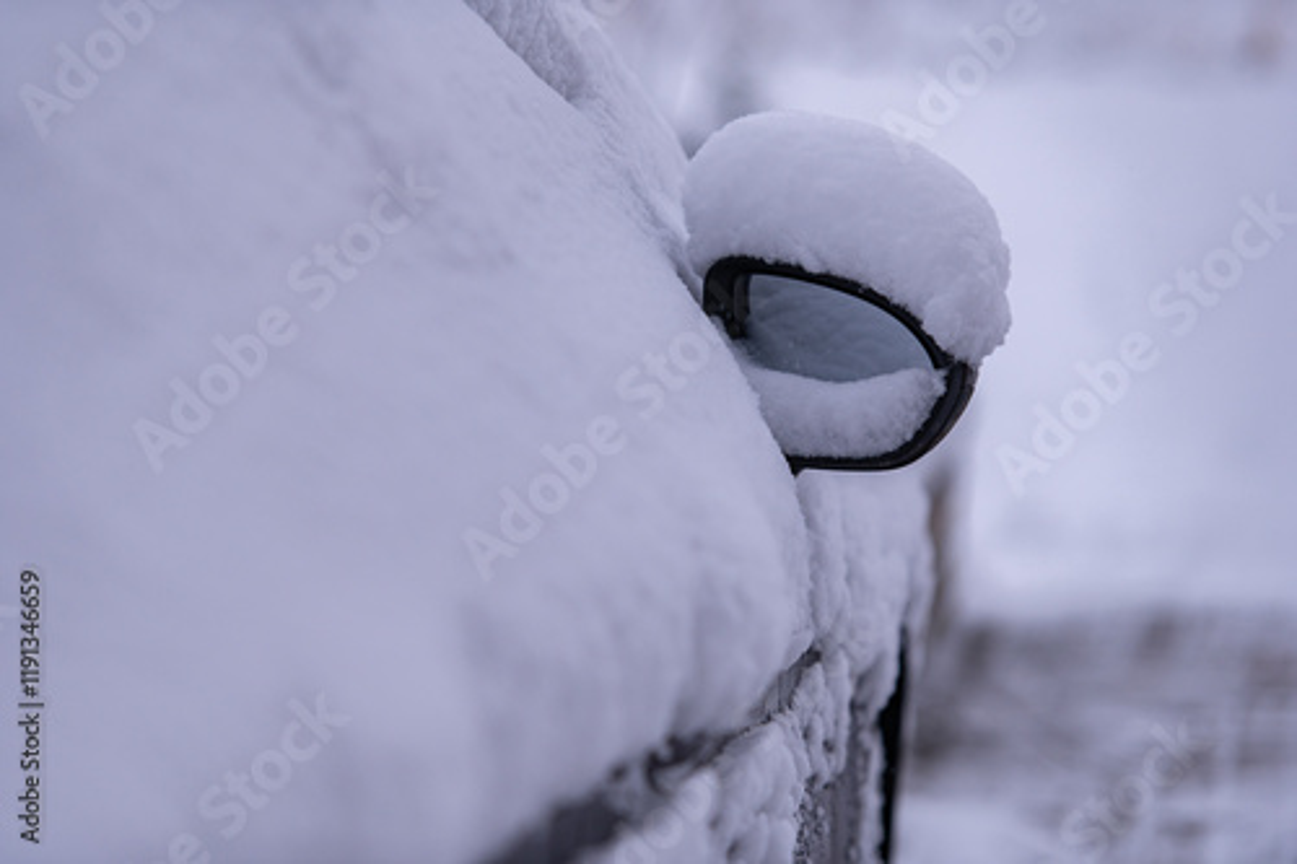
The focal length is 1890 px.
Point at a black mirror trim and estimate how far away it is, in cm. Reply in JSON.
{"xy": [955, 372], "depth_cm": 129.2}
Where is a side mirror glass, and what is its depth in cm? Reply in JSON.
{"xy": [836, 367], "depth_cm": 137.8}
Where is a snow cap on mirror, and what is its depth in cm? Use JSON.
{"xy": [854, 219], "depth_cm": 126.1}
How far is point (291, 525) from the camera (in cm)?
90.1
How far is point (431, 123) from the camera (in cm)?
107.4
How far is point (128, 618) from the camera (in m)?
0.866
